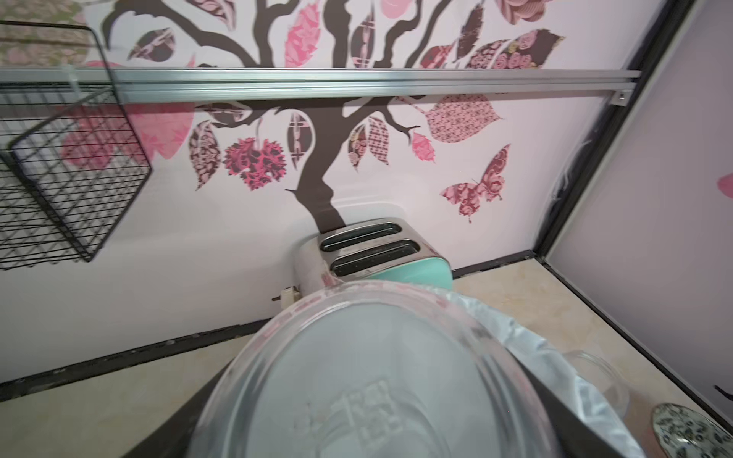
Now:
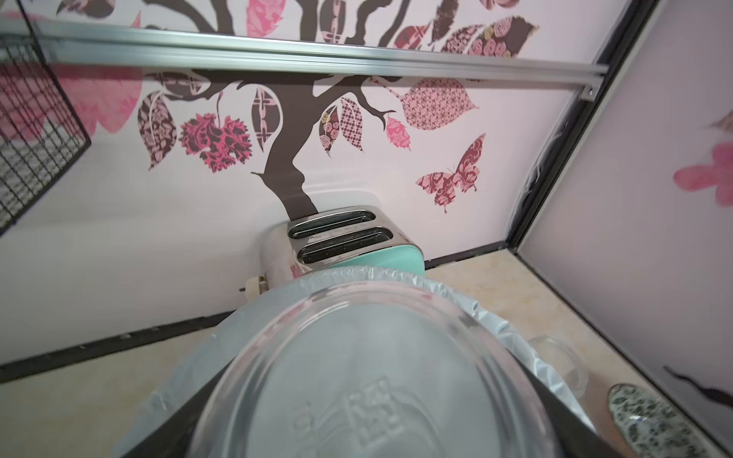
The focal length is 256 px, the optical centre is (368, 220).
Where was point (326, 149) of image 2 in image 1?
[354, 165]
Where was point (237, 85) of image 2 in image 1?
[275, 111]
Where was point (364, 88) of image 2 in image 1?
[391, 107]
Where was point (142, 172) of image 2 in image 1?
[191, 192]
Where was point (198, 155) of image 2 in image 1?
[239, 175]
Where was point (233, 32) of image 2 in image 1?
[272, 64]
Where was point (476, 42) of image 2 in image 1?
[500, 56]
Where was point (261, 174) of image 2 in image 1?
[294, 191]
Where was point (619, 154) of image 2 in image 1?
[654, 160]
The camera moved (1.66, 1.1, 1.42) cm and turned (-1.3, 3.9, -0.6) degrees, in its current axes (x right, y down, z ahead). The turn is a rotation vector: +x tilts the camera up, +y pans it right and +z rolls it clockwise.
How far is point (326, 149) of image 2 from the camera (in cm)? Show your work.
Match in image 1: (354, 165)
Lens distortion: small
Corrected for the turn = (354, 165) rotated by (1.3, -3.9, 0.6) degrees = (337, 158)
Shift in x = 337 - 326 = 11 px
Pixels from centre = 337 - 368 = -31 px
Depth = (focal length * move right - pixels from centre * move ahead) / shift = (256 * 1.66 - (-31) * 1.42) / 11 = (424.96 - (-44.02)) / 11 = 468.98 / 11 = 42.6 cm
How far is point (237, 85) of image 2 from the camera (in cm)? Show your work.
Match in image 1: (275, 111)
Lens distortion: small, but non-square pixels can throw off triangulation
Depth: about 32.9 cm
